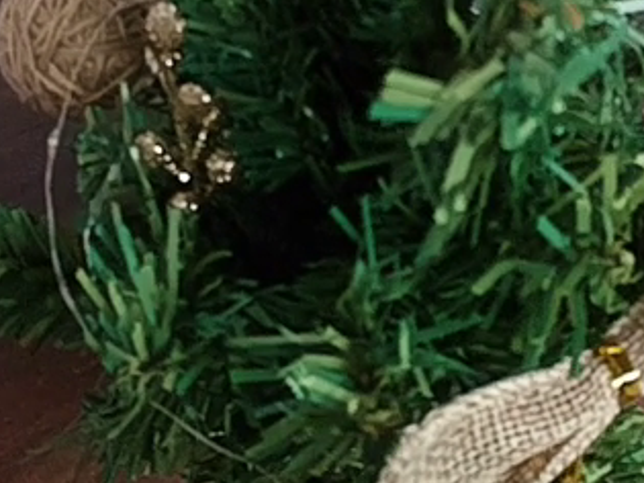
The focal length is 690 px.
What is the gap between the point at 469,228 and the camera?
0.333 ft

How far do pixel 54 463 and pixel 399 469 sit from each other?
0.254m

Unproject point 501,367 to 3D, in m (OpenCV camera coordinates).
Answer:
(0.028, 0.020, 0.104)

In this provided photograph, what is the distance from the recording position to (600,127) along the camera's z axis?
0.099 meters

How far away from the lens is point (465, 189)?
0.089m

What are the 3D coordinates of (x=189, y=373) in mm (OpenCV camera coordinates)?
(-22, 22, 112)

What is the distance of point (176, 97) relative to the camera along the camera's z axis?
150 millimetres

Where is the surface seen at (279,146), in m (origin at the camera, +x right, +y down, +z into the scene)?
(-0.011, -0.023, 0.166)

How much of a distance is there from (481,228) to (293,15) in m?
0.085

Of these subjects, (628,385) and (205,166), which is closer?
(628,385)

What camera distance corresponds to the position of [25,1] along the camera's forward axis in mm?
182

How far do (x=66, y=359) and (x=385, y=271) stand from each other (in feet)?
0.818

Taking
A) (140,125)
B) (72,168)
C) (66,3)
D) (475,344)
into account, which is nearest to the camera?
(475,344)

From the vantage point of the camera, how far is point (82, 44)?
0.182m

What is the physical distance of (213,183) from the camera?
162mm

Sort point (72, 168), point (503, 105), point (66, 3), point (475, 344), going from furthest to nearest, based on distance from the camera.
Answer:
point (72, 168) > point (66, 3) > point (475, 344) > point (503, 105)

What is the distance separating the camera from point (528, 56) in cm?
7.9

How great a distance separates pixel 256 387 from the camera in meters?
0.108

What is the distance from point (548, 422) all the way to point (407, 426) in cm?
2.1

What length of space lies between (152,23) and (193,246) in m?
0.052

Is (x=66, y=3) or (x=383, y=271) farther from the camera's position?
(x=66, y=3)

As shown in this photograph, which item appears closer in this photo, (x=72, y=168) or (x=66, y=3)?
(x=66, y=3)

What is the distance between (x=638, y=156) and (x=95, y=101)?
151mm
